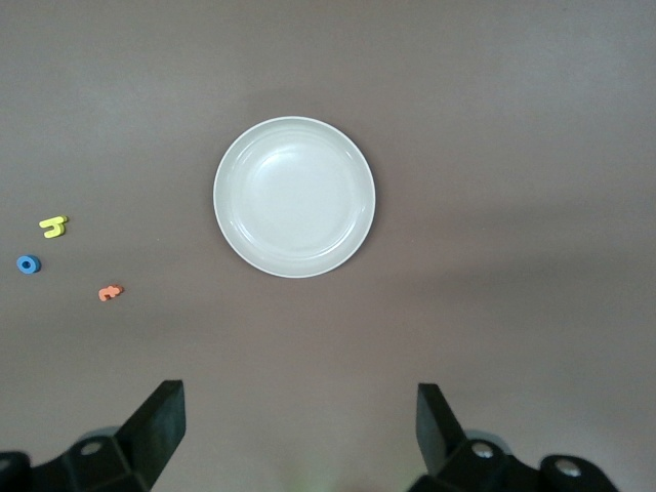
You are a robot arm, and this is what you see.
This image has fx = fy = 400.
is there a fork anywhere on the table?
no, there isn't one
How far does the surface at (634, 110) lie from the point of view of this shot? Roughly is fine. Say it as you would aloud.
four hundred seventy-two millimetres
How far apart are the surface at (93, 300) and the beige plate seen at (293, 198) in real space, point to point? Roughly is fine. Say it as you would aloud.
three hundred twenty millimetres
Would the surface at (107, 292) be more than 300 millimetres from the camera in this shot? Reply YES or NO.
YES
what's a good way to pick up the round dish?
grip it gently by the rim
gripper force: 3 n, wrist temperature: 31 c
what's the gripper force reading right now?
the gripper force is 3 n.
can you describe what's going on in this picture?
a pale round plate sits on a plain greyish-brown surface, with three small colourful pieces, yellow, blue and orange, off to its left. two black gripper parts poke in from the bottom edge. the rest of the surface is empty.
What's the range from the camera to the beige plate seen at (293, 198)? Roughly is fine. Say it as you would aloud.
five hundred five millimetres
